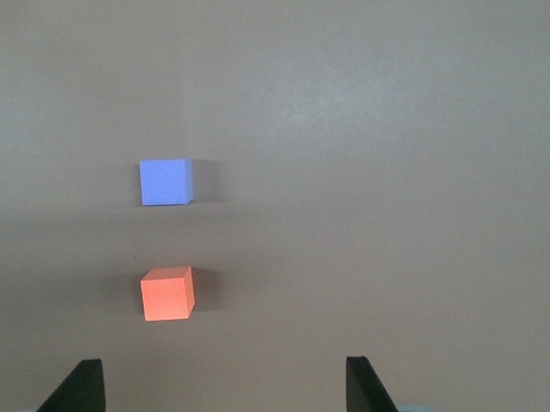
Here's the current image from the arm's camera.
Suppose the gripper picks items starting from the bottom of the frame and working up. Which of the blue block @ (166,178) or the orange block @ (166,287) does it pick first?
The orange block.
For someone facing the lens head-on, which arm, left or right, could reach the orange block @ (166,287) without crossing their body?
Right.
